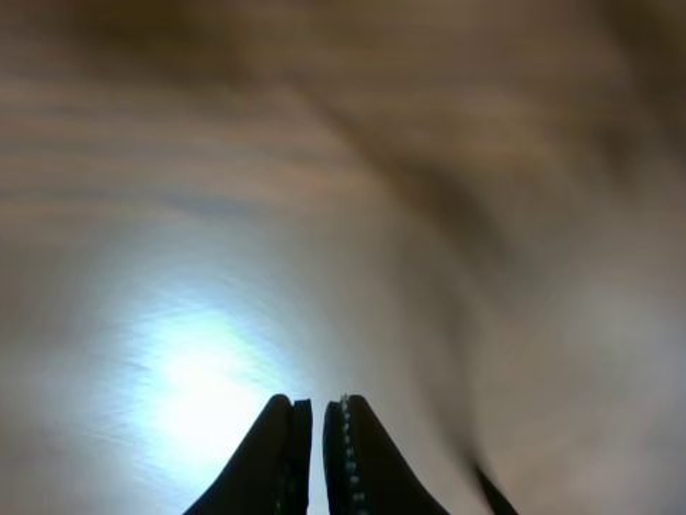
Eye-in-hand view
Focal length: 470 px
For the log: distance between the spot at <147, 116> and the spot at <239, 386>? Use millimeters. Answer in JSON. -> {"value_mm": 114}
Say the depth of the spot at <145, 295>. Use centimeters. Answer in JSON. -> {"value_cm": 17.0}
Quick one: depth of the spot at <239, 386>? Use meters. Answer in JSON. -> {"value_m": 0.197}
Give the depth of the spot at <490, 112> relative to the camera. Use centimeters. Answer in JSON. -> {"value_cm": 19.8}
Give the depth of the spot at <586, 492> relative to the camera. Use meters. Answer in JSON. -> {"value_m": 0.316}
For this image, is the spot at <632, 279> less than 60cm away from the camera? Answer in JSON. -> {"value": true}
